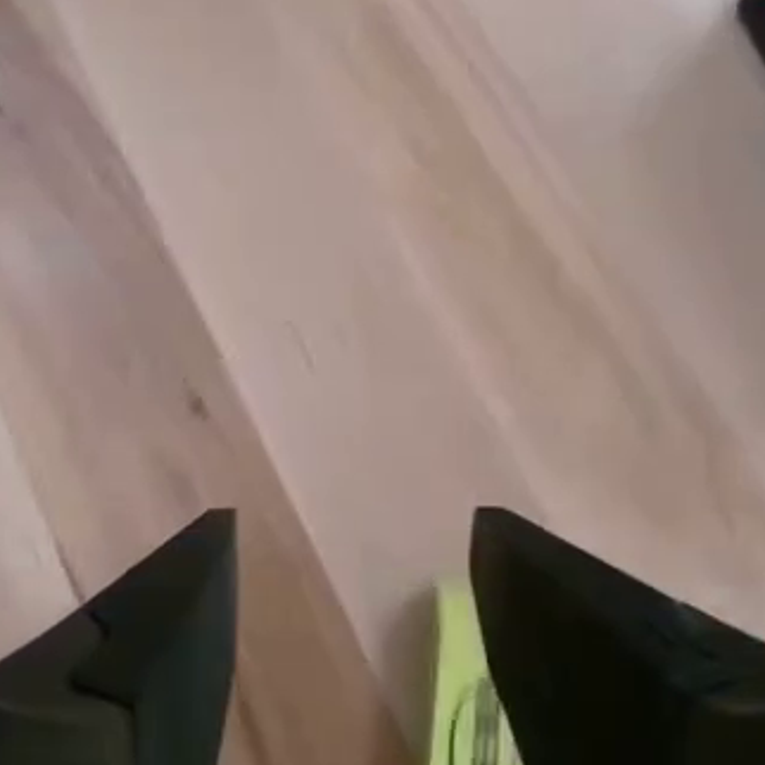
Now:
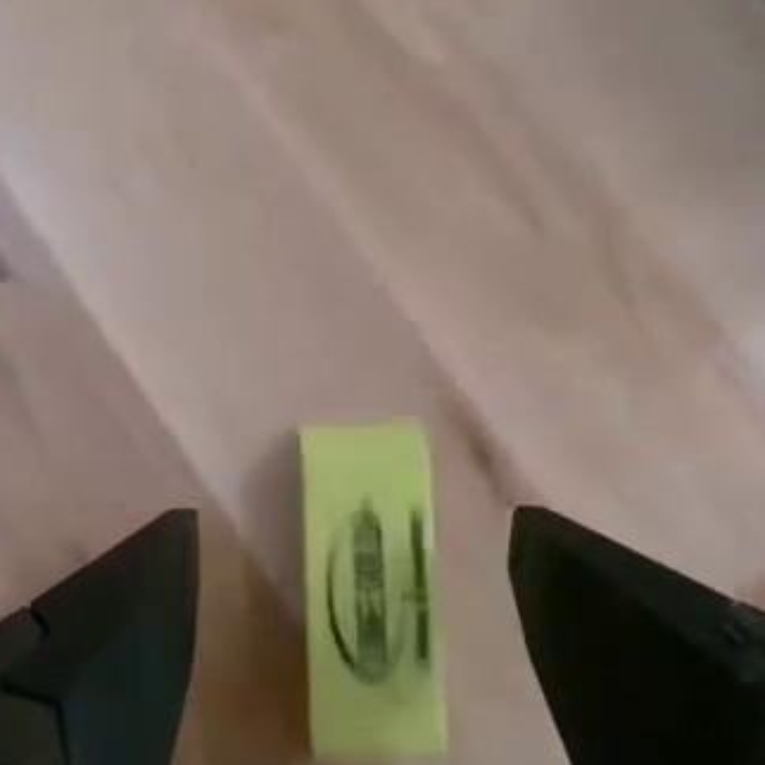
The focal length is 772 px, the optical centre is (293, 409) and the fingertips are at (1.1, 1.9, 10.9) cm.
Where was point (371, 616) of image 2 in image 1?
out of view
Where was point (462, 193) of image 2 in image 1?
[593, 397]
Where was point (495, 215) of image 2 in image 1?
[619, 418]
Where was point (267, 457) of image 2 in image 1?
[405, 608]
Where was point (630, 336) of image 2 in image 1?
[721, 536]
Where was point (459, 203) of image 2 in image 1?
[590, 405]
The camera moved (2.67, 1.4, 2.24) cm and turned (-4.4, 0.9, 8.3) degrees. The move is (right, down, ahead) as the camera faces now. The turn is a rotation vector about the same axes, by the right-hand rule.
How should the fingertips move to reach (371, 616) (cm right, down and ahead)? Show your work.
In image 1: out of view, so can't triangulate
Estimated depth ≈ 11.5 cm
Right of the camera = (x − centre x) × depth / focal length = (371 − 293) × 11.5 / 772 = 1.2 cm
Down from the camera = (y − centre y) × depth / focal length = (616 − 409) × 11.5 / 772 = 3.1 cm
Offset = (right, down, depth) − fingertips = (1.2, 3.1, 11.5) − (1.1, 1.9, 10.9) = (0.1, 1.2, 0.6) cm
Between the fingers? maybe
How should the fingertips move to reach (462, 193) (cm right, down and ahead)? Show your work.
In image 1: (593, 397)
Lens distortion: small
With the camera's turn undone = (593, 397) rotated by (4.4, -0.9, -8.3) degrees = (572, 296)
Disparity in x = 572 − 462 = 110 px
Pixels from centre = 572 − 293 = 279 px
Depth = (focal length × move right − pixels from centre × move ahead) / disparity = (772 × 2.67 − 279 × 2.24) / 110 = (2061.24 − 624.96) / 110 = 1436.28 / 110 = 13.1 cm
Right of the camera = (x − centre x) × depth / focal length = (462 − 293) × 13.1 / 772 = 2.9 cm
Down from the camera = (y − centre y) × depth / focal length = (193 − 409) × 13.1 / 772 = -3.7 cm
Offset = (right, down, depth) − fingertips = (2.9, -3.7, 13.1) − (1.1, 1.9, 10.9) = (1.8, -5.6, 2.2) cm
Between the fingers? no
